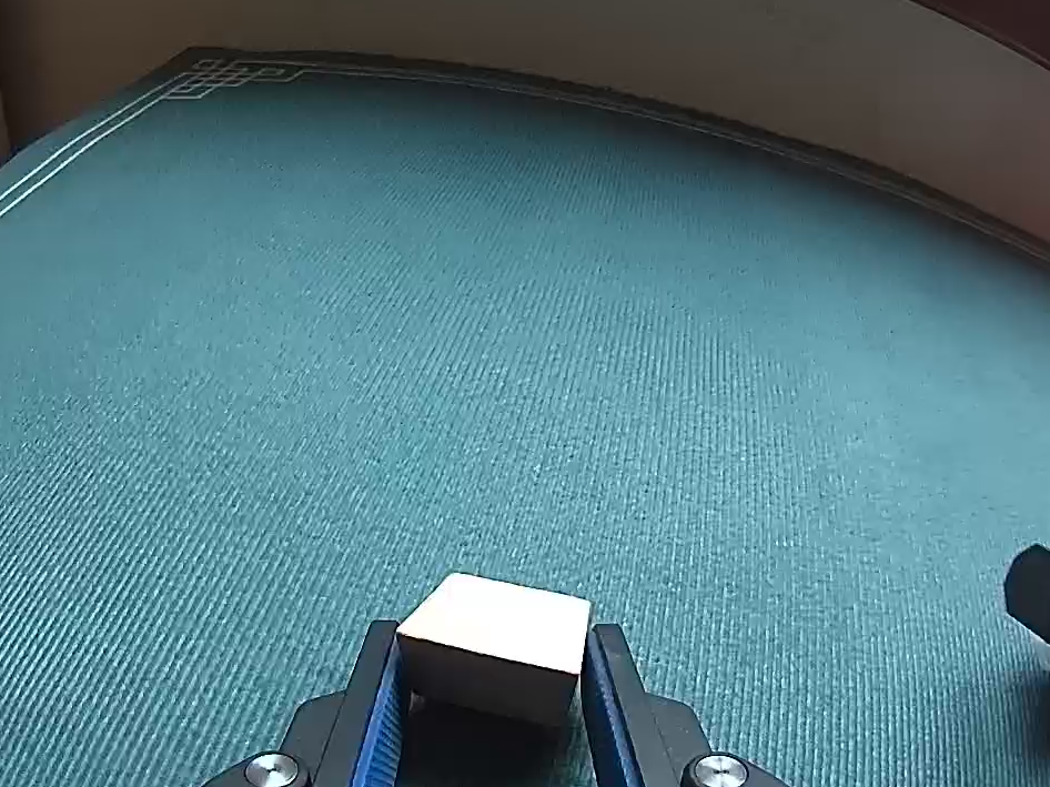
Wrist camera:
the small wooden cube how wide
Tell me briefly. Around 3.1 centimetres across.
How much distance separates the camera from the small wooden cube? Tell me briefly. It's 10.8 centimetres away.
